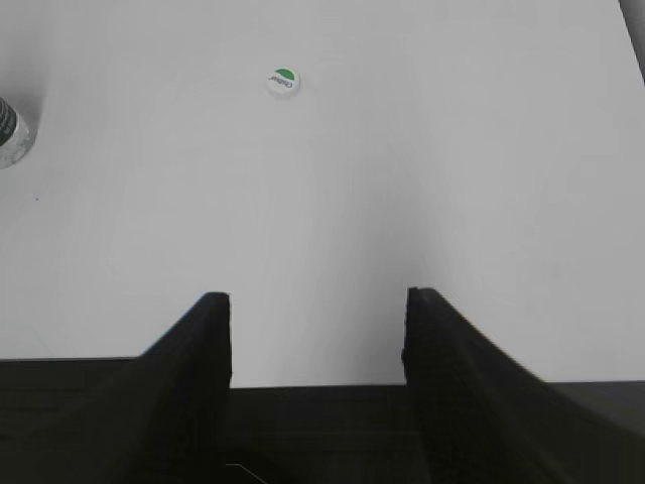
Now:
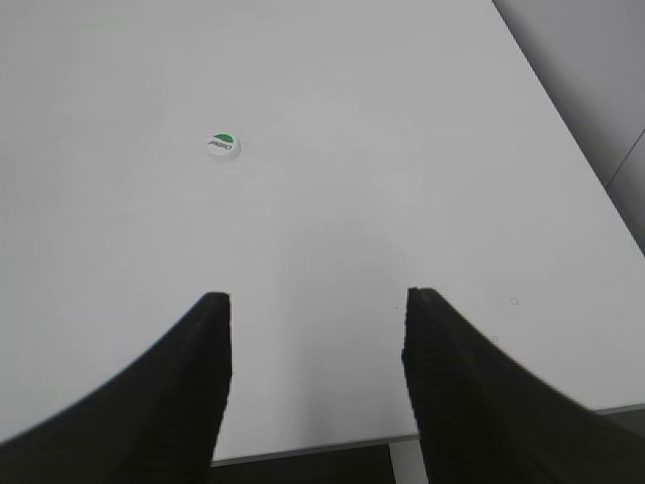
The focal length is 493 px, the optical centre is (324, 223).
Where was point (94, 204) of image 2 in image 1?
[161, 138]
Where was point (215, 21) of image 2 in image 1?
out of view
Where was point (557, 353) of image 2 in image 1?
[581, 331]
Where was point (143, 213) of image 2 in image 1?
[207, 152]
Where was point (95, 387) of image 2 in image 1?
[168, 315]
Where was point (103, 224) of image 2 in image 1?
[170, 160]
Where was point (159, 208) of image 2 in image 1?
[221, 148]
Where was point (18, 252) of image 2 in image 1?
[96, 183]
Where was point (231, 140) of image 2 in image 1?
[292, 77]
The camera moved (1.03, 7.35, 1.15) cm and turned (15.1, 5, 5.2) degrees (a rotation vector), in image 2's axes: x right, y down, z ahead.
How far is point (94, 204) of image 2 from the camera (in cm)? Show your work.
Same point in image 1: (161, 138)
Lens distortion: small
Without the rotation = (161, 138) rotated by (-15.1, -5, -5.2) degrees = (112, 286)
Disparity in y = 286 - 204 = 82 px
Pixels from centre = 286 - 223 = 63 px
Depth = (focal length * move down - pixels from centre * move ahead) / disparity = (493 * 7.35 - 63 * 1.15) / 82 = (3623.55 - 72.45) / 82 = 3551.1 / 82 = 43.3 cm
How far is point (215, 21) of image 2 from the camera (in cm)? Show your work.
Same point in image 1: out of view, so can't triangulate
Estimated depth ≈ 60.0 cm
